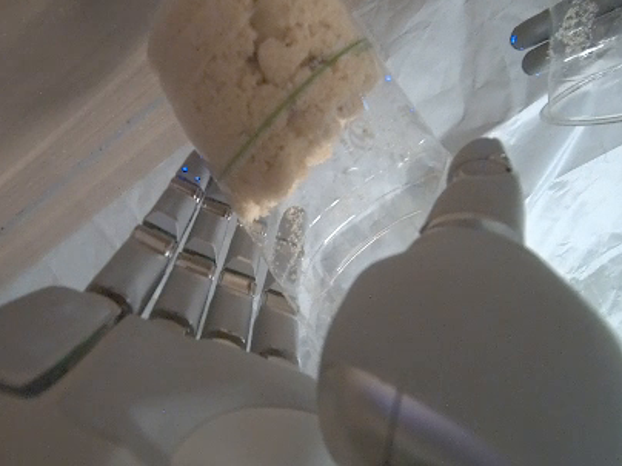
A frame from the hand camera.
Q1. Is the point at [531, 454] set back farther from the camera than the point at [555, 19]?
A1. no

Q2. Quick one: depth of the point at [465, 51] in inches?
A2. 21.9 in

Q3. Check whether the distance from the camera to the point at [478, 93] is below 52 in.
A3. yes

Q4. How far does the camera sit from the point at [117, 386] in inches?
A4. 2.1 in

